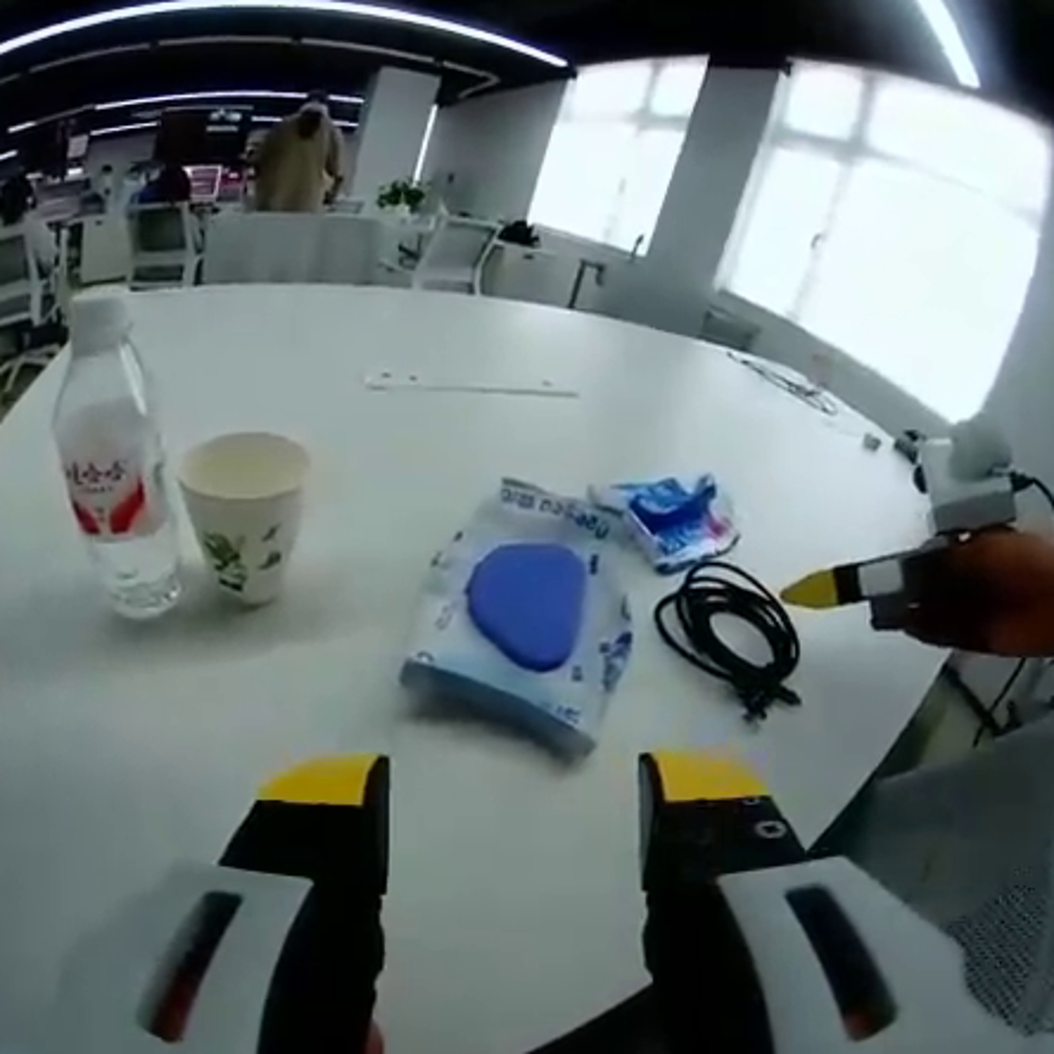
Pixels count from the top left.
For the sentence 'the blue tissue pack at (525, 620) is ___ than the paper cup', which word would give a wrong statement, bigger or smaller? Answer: smaller
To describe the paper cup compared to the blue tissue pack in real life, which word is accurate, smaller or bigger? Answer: smaller
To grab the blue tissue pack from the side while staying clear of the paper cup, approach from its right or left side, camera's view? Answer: right
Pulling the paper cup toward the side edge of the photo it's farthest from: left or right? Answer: right
